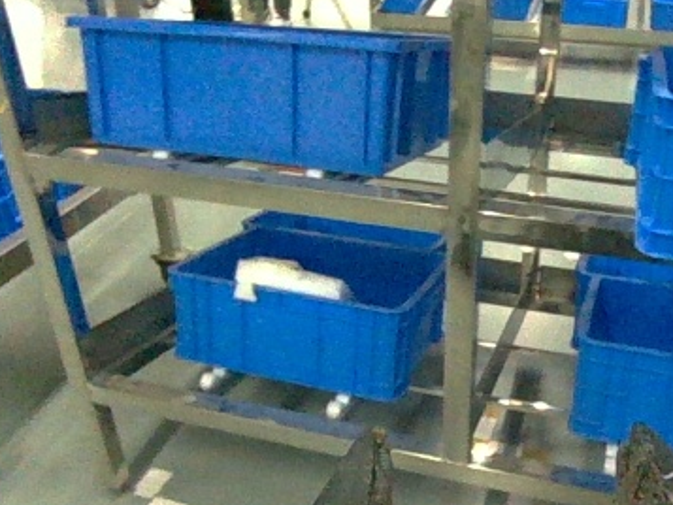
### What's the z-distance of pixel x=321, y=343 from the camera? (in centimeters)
124.3 centimeters

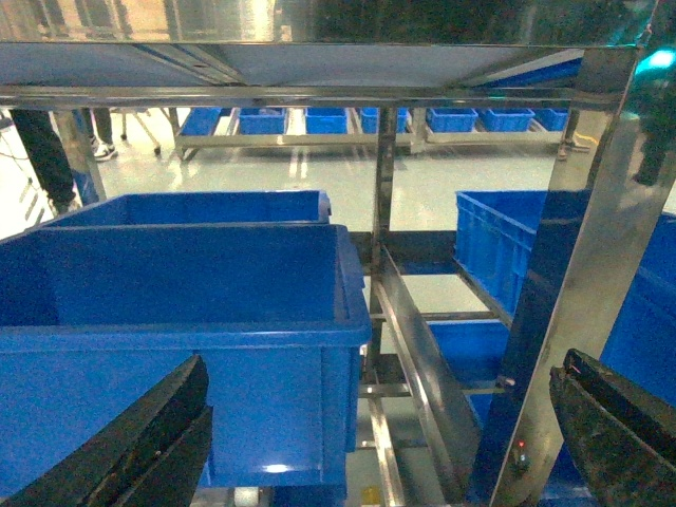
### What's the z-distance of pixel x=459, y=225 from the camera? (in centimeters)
98.8 centimeters

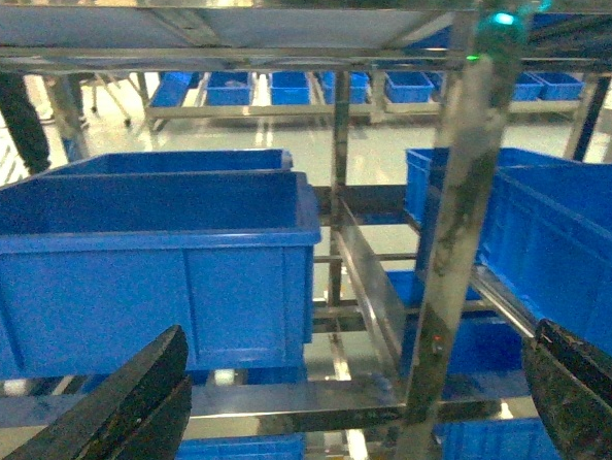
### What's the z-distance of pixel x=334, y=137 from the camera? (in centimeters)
101.5 centimeters

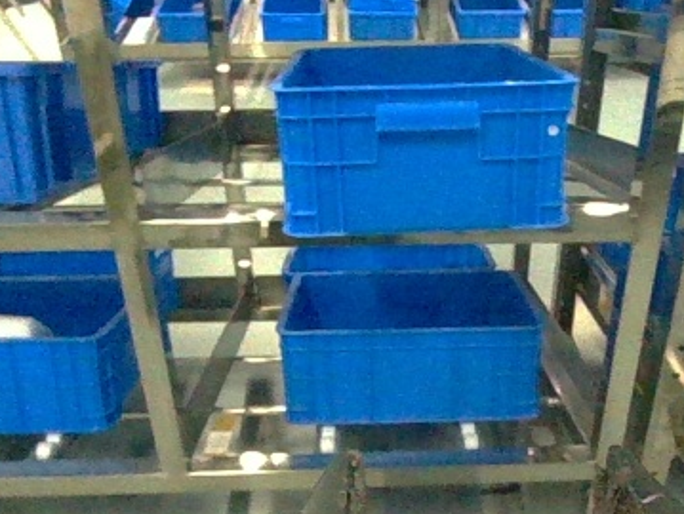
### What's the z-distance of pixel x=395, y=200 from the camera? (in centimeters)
83.8 centimeters

